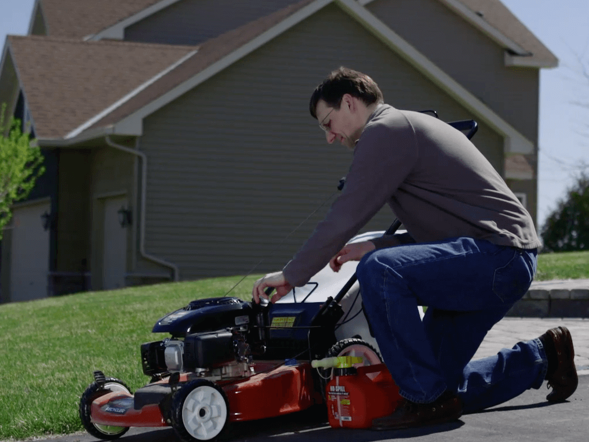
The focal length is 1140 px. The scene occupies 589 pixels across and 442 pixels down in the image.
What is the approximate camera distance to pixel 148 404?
193 inches

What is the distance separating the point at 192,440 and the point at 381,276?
104 cm

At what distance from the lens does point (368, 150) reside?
492 cm

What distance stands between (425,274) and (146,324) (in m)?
6.16

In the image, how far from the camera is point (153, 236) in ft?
66.7

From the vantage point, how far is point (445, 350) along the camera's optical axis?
205 inches

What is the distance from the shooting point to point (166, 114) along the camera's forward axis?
20373 millimetres

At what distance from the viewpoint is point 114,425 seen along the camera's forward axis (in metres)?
5.14

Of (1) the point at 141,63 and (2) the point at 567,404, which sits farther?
(1) the point at 141,63

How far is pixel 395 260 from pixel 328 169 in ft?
54.6

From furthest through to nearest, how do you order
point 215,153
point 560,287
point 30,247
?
point 30,247 > point 215,153 > point 560,287

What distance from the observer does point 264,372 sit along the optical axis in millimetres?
5161

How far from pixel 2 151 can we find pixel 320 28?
6.87 metres

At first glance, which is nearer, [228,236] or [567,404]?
[567,404]

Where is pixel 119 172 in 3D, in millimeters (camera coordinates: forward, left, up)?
(21276, 3183, 885)

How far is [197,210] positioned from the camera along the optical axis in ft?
67.8

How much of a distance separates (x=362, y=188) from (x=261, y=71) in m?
16.3

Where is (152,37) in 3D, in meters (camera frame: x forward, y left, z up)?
(26.17, 3.19, 4.12)

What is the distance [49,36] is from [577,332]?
61.8 ft

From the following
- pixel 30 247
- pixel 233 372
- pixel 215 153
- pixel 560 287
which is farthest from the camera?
pixel 30 247

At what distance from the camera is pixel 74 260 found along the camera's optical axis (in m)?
23.6

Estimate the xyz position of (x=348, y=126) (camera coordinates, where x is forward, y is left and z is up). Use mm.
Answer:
(5285, -250, 435)

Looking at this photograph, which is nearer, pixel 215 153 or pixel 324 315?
pixel 324 315
